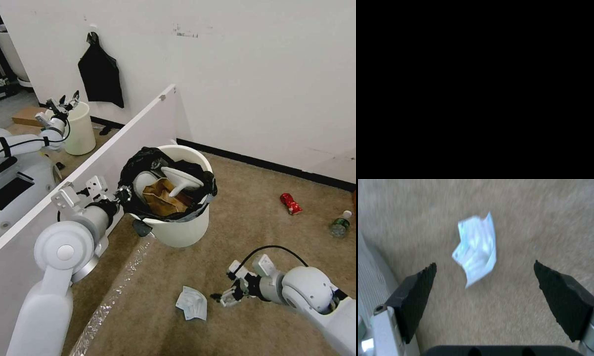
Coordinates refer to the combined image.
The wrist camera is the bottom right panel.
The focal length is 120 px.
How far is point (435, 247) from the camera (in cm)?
31.4
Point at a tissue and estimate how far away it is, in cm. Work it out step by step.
Pixel: (476, 250)
Endpoints: (452, 255), (495, 246)
Span in pixels = √((495 - 452)² + (255 - 246)²) = 44 px
Actual span ≈ 10.8 cm
Distance from the camera = focal length × actual span / span in pixels = 120 × 10.8 / 44 = 29.5 cm
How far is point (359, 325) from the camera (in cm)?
6.8
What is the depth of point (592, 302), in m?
0.072
